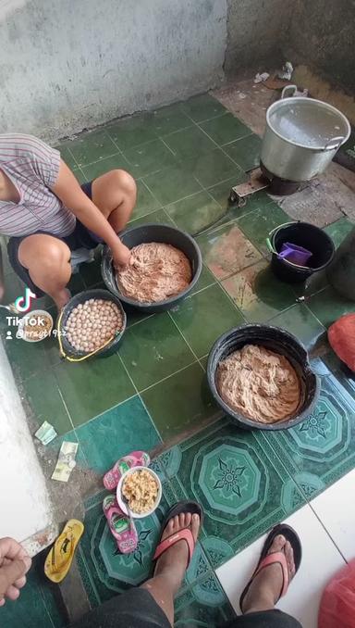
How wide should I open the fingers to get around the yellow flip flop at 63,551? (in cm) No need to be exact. 7
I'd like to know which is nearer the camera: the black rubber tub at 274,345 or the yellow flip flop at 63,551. yellow flip flop
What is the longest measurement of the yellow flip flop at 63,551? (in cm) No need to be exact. 21
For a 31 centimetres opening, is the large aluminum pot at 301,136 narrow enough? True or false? false
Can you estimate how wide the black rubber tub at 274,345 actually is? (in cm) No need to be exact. 43
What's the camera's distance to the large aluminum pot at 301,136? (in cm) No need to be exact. 202
